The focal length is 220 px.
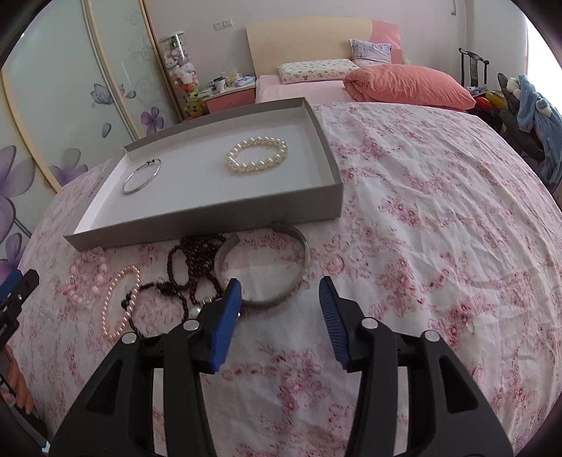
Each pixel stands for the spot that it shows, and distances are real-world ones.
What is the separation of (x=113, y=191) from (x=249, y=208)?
0.887 feet

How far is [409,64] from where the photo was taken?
145.0 centimetres

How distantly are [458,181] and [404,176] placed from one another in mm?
71

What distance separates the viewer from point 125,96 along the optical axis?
1.050 metres

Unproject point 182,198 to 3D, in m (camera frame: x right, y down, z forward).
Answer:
(-0.105, -0.031, 0.213)

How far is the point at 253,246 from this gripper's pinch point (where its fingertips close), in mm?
45

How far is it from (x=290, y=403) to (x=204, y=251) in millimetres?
121

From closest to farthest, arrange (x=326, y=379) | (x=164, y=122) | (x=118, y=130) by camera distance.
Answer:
(x=326, y=379) < (x=118, y=130) < (x=164, y=122)

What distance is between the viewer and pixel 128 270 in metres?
0.161

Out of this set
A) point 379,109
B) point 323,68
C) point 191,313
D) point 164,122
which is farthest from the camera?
point 164,122

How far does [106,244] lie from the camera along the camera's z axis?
0.178 metres

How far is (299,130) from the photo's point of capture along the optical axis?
262mm

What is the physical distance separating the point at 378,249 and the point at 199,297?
0.429 feet

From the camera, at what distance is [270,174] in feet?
0.689

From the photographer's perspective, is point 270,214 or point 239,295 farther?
point 270,214

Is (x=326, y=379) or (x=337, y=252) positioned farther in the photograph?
(x=337, y=252)

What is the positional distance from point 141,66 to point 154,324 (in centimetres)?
206.7

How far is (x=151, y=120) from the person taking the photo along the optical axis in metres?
1.427

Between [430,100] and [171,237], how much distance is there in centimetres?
120.6

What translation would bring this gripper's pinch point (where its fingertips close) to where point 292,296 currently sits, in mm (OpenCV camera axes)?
(6, 7, 4)

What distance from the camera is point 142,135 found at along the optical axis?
1309 mm

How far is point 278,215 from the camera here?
0.157m

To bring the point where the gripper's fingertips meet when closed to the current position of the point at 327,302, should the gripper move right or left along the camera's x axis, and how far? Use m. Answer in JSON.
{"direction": "right", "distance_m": 0.022}

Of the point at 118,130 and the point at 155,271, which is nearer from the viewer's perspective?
the point at 155,271

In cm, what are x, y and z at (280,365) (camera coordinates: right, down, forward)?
(0.0, 7.8, 10.6)

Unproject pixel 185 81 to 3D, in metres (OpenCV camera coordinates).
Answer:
(-0.871, -1.346, 1.508)

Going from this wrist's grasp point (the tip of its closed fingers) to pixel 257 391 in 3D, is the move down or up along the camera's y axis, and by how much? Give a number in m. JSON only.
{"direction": "down", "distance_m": 0.056}
